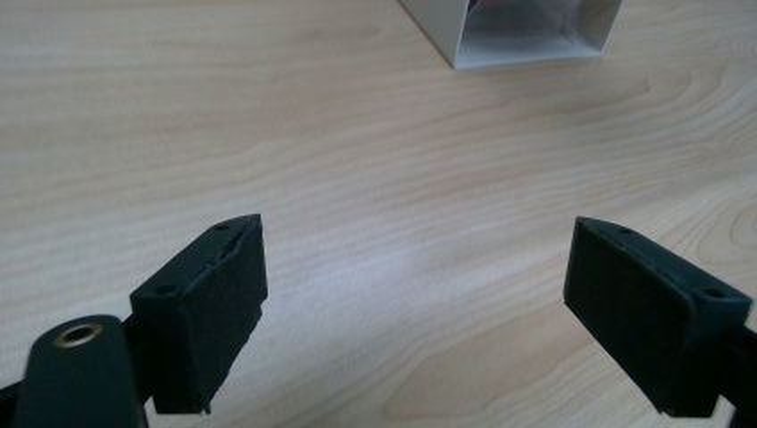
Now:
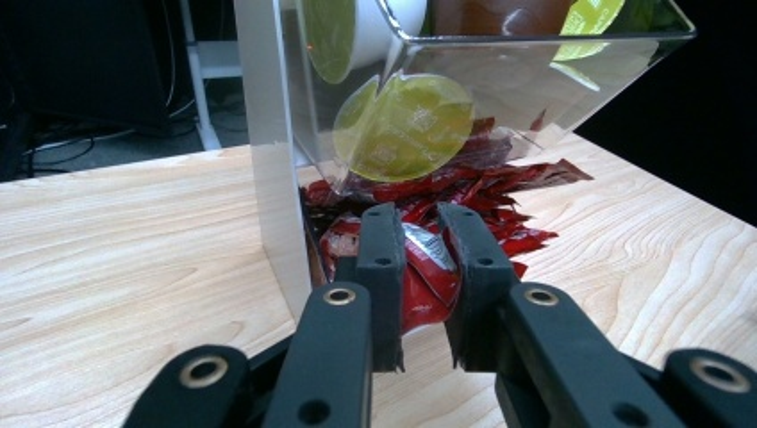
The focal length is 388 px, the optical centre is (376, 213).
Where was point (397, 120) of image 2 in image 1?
out of view
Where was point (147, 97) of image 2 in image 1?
out of view
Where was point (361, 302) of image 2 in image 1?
on the gripper
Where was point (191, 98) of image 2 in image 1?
out of view
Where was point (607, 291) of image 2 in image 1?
[711, 69]
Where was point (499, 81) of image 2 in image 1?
out of view
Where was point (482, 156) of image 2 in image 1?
out of view
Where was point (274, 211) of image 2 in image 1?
out of view
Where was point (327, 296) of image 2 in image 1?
on the gripper
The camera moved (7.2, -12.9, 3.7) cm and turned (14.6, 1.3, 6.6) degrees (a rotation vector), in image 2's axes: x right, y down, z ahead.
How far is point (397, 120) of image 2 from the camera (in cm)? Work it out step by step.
In image 1: out of view, so can't triangulate
Estimated depth ≈ 13.8 cm
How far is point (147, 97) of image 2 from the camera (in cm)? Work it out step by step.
In image 1: out of view, so can't triangulate
Estimated depth ≈ 135.6 cm
